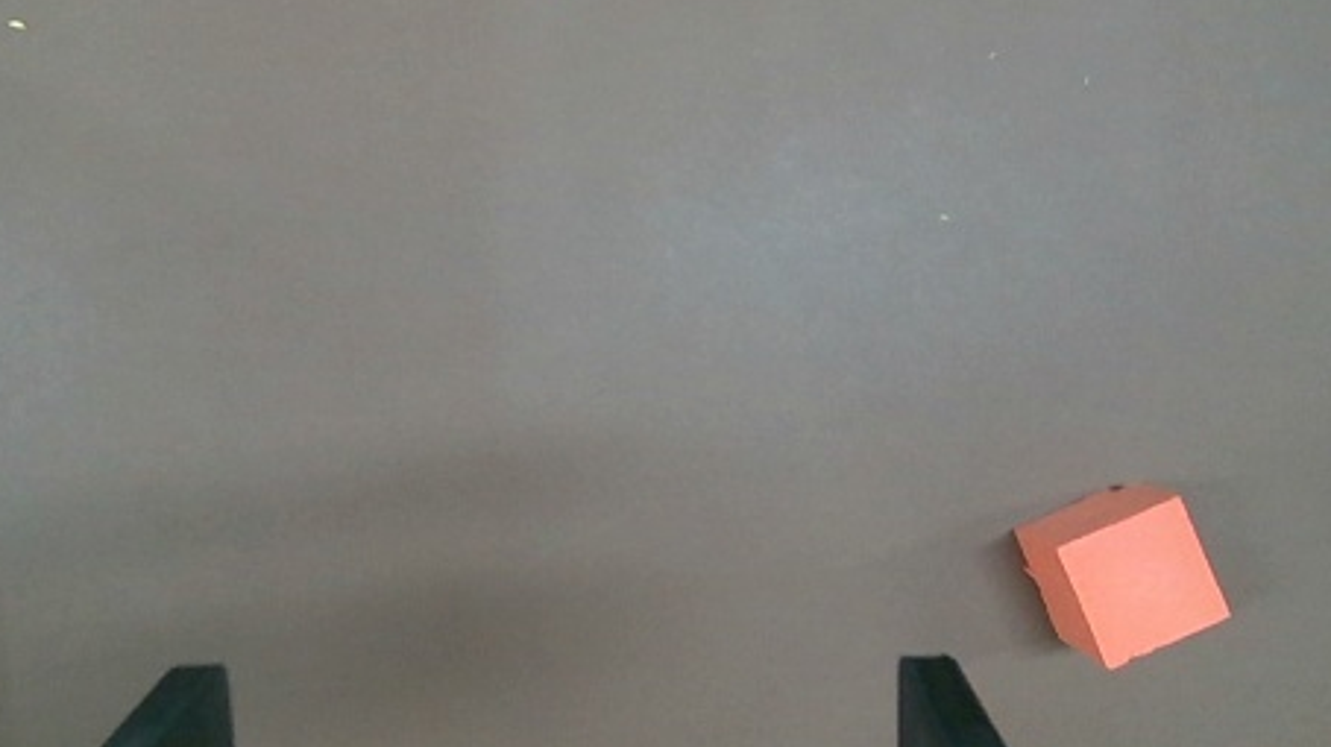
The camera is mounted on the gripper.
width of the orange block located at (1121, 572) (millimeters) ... 72
